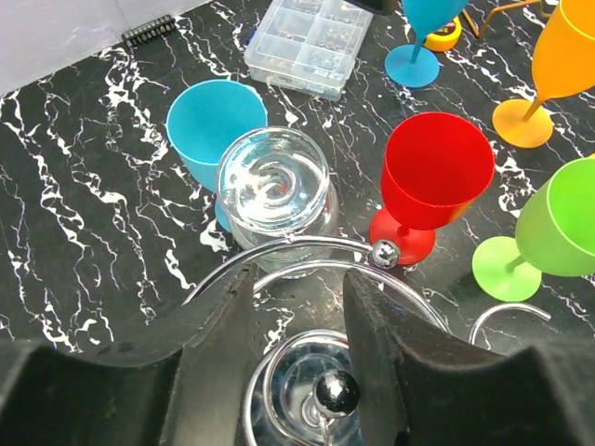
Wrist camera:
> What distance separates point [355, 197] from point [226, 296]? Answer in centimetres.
38.4 cm
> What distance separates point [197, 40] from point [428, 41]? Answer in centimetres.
32.7 cm
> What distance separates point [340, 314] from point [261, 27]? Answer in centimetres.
38.2 cm
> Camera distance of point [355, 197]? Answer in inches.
18.8 in
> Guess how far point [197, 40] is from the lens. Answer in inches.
23.0 in
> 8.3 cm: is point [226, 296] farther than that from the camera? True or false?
true
